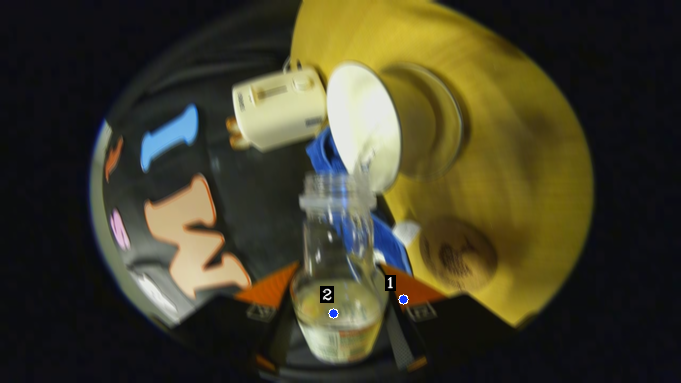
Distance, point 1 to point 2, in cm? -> approx 4.1 cm
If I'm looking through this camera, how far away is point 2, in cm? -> Maybe 7.1 cm.
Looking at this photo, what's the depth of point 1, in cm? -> 7.5 cm or so.
